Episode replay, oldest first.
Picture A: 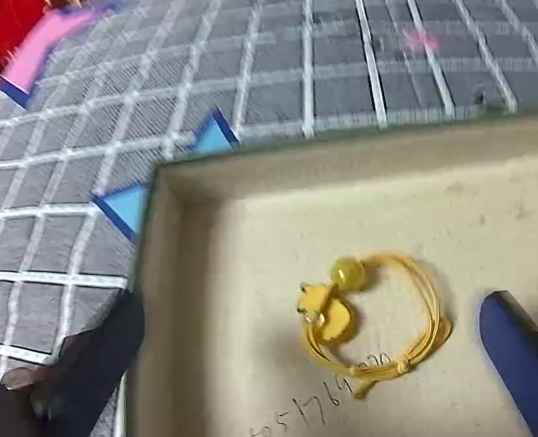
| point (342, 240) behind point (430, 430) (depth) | 0.046 m |
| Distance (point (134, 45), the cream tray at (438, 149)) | 0.248 m |
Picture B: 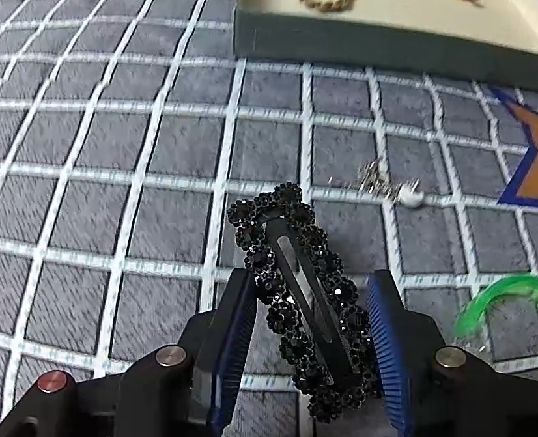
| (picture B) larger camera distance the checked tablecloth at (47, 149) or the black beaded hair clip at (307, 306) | the checked tablecloth |
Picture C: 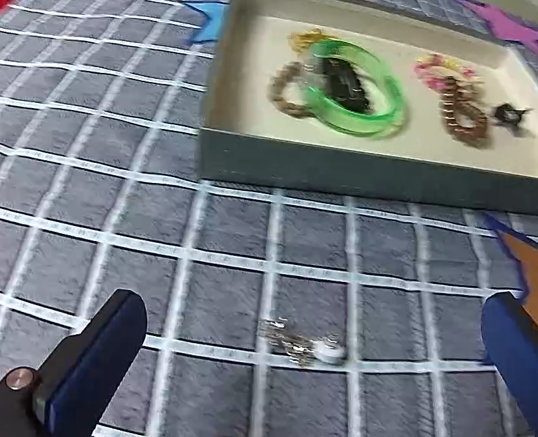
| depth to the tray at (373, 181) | 0.209 m |
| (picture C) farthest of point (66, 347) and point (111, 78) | point (111, 78) |
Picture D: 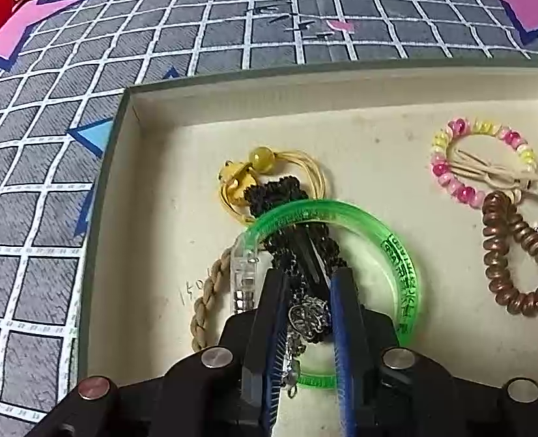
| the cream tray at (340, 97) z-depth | 0.225 m |
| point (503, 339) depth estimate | 0.148 m |
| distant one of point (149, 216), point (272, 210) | point (149, 216) |
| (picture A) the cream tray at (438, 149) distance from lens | 0.161 m |
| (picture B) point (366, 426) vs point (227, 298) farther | point (366, 426) |
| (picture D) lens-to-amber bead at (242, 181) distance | 0.197 m |
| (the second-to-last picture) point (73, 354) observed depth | 0.079 m |
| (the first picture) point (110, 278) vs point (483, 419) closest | point (483, 419) |
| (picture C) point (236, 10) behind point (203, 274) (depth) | 0.127 m |
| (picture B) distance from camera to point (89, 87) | 0.207 m |
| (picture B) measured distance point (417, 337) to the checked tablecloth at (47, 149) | 0.191 m |
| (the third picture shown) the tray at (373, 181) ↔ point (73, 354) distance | 0.172 m |
